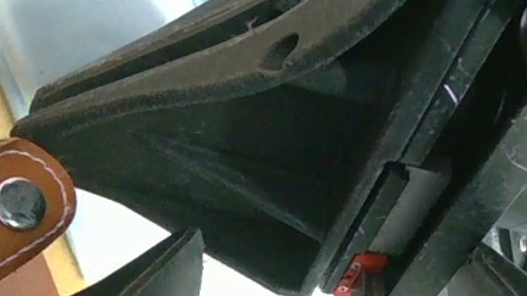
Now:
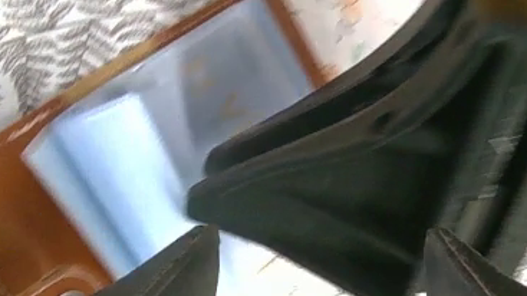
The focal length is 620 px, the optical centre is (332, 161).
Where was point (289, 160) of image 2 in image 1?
moved
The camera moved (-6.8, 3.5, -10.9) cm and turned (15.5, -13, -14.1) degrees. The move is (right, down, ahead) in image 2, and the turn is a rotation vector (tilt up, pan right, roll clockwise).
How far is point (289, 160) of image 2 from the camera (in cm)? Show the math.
Match in image 1: it moved, so can't triangulate
Depth ≈ 18.2 cm
